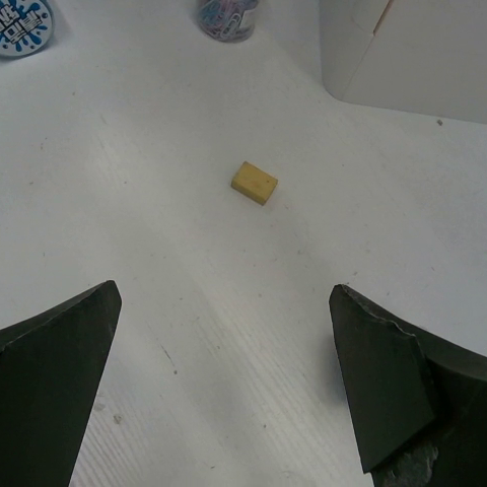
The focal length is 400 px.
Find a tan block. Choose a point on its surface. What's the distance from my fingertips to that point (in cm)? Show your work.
Where the fingertips would meet: at (223, 293), depth ≈ 14.9 cm
Tan block: at (251, 182), depth ≈ 32.0 cm
Ahead = object depth − fingertip depth = 32.0 − 14.9 = 17.1 cm
Right of the fingertips ≈ 1.5 cm
Down from the fingertips ≈ -7.1 cm
Straight-line distance = √(ahead² + right² + down²) = √(17.1² + 1.5² + (-7.1)²) = 18.6 cm
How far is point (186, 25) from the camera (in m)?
0.38
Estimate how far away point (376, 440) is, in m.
0.10
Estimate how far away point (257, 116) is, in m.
0.35
